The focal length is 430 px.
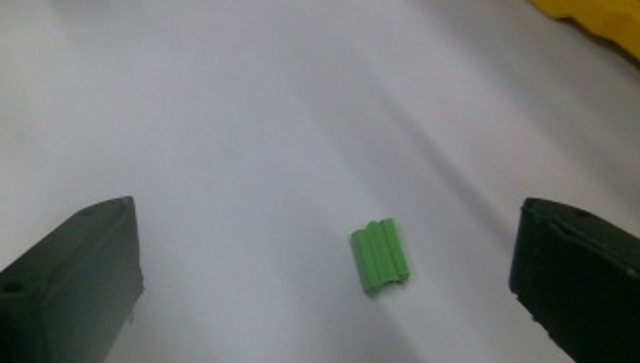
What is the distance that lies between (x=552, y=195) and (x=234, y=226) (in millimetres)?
135

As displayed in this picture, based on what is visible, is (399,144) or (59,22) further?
(59,22)

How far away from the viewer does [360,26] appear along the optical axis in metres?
0.240

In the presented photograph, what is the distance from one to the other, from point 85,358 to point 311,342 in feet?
0.316

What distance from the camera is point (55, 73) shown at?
21.8 cm

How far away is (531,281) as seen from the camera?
93mm

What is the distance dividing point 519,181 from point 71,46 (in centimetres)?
24.1

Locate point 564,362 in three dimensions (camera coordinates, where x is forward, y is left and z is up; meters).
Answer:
(0.154, -0.085, -0.063)

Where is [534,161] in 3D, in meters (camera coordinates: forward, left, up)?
(0.196, -0.095, 0.009)

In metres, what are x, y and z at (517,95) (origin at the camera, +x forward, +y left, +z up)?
(0.216, -0.096, 0.042)

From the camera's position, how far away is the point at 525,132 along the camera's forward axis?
0.670ft

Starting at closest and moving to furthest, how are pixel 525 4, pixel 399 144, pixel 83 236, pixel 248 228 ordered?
pixel 83 236 → pixel 248 228 → pixel 399 144 → pixel 525 4

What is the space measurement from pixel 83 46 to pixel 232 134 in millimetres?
110

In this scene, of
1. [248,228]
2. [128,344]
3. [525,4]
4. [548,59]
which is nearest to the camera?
[128,344]

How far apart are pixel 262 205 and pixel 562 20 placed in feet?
0.638

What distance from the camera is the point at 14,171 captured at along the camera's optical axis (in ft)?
0.612

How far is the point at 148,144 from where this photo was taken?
19.7 cm

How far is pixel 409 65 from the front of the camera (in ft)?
0.739

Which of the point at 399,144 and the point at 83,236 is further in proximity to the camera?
the point at 399,144

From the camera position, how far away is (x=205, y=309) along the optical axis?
0.158 meters

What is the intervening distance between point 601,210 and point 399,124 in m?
0.090

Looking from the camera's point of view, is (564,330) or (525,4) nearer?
(564,330)

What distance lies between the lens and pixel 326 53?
0.229 metres
